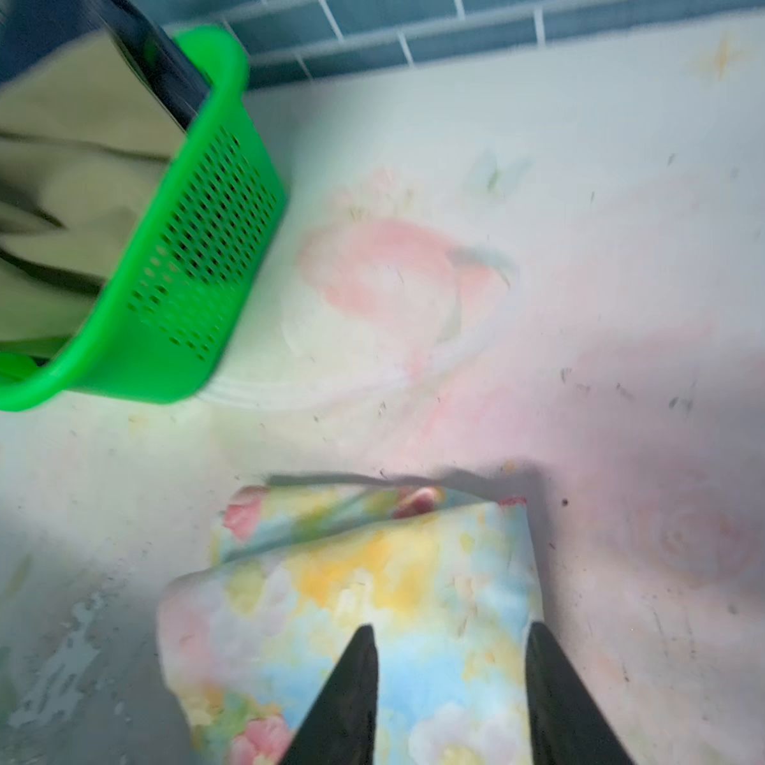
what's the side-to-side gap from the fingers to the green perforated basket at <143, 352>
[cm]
left by 18.2 cm
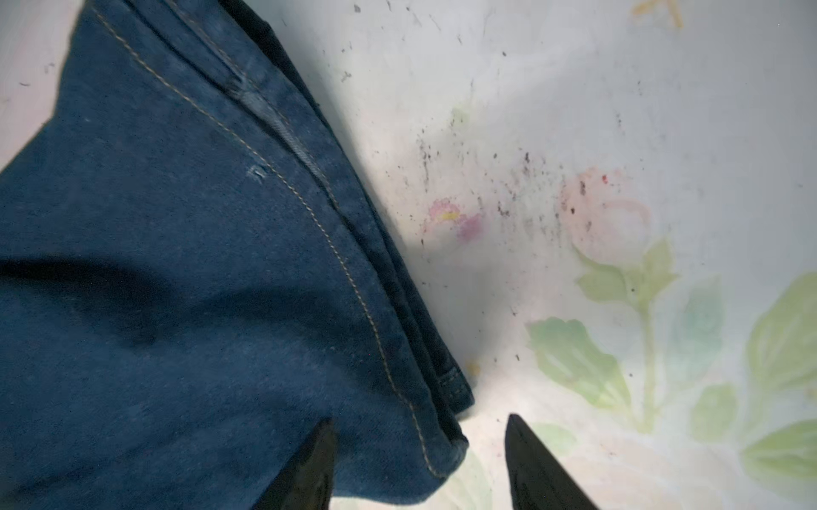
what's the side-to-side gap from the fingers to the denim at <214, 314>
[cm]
left by 9.3 cm
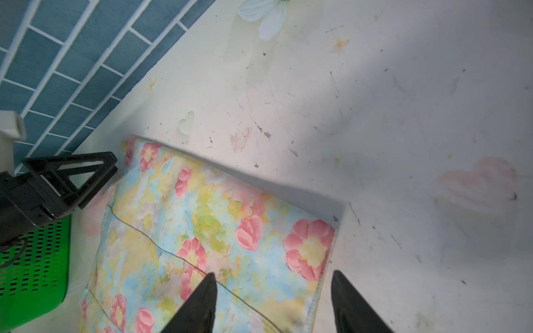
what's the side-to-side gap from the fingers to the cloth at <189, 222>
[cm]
left by 9.1 cm
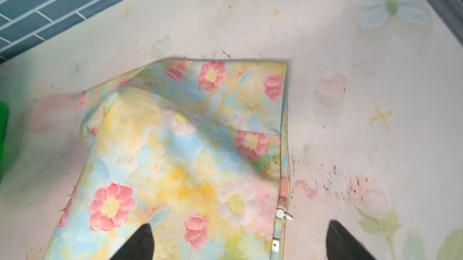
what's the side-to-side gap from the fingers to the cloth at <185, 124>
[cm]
left by 5.7 cm
